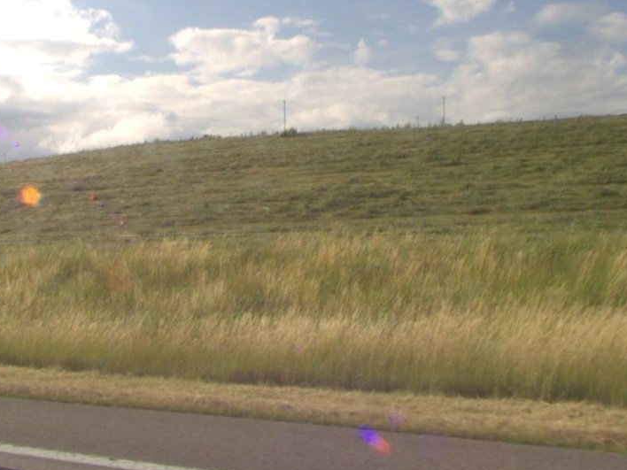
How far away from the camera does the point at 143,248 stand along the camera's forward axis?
31986 mm

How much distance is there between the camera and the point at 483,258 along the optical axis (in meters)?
26.1

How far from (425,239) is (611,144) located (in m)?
27.0

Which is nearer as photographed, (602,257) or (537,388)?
(537,388)

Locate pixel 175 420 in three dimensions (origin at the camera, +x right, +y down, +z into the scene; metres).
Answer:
(-1.51, 1.96, 9.33)

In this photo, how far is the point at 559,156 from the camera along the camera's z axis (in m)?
52.0

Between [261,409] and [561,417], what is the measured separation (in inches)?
133

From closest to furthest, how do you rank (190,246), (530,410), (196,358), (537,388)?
1. (530,410)
2. (537,388)
3. (196,358)
4. (190,246)

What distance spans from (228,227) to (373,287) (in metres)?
18.0

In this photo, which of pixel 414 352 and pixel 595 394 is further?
pixel 414 352

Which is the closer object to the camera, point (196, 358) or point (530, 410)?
point (530, 410)

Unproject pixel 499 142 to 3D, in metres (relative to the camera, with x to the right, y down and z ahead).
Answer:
(12.67, -6.18, 63.65)

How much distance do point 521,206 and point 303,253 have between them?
11.2 metres

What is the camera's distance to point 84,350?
598 inches

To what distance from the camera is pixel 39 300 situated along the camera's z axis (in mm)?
25516

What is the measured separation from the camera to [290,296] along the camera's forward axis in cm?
2221

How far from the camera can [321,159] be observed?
6497 cm

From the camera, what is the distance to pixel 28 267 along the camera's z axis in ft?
101

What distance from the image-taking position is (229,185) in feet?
184

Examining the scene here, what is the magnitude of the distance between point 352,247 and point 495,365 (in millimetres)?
16826

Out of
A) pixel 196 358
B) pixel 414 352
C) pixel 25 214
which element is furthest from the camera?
pixel 25 214

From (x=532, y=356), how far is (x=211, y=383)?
4628 mm

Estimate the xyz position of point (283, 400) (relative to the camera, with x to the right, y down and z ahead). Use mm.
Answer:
(-389, 2021, 11023)
